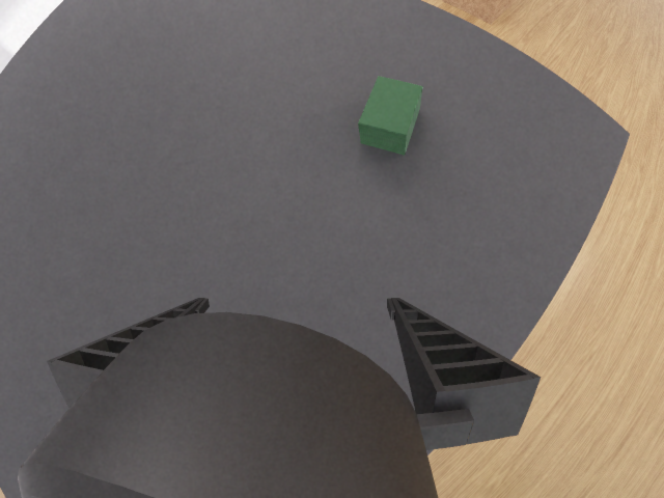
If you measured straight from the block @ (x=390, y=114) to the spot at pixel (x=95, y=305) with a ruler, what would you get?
It's about 29.0 cm.
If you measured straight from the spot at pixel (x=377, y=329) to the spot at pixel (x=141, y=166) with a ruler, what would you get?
It's about 25.0 cm.
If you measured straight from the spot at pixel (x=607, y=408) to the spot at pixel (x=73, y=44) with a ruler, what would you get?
It's about 175.0 cm.
